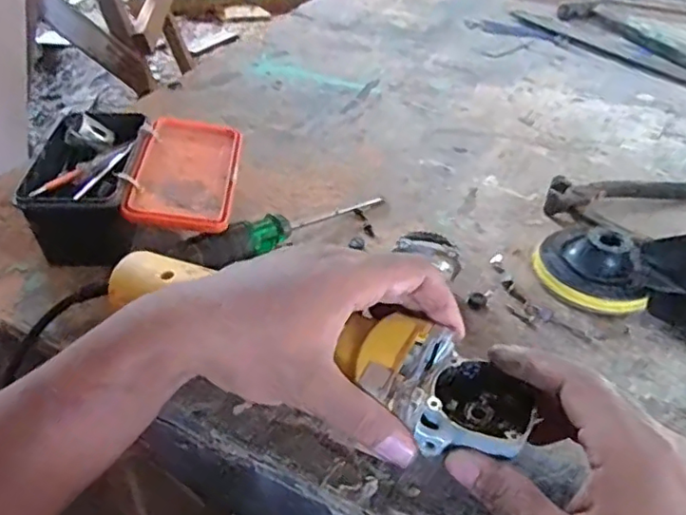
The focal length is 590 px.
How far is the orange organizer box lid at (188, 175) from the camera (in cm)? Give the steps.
Opposite edges: (194, 120), (174, 231)
Physical size: about 9.0 cm
Size in the image = sqrt((194 - 174)^2 + (231 - 120)^2) = 113 px
Depth = focal length * physical size / size in the image = 590 * 9.0 / 113 = 47.0 cm
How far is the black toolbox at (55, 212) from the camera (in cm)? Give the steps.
Opposite edges: (80, 112), (80, 266)
Physical size: about 12.9 cm
Size in the image = 266 - 112 = 154 px
Depth = focal length * physical size / size in the image = 590 * 12.9 / 154 = 49.4 cm
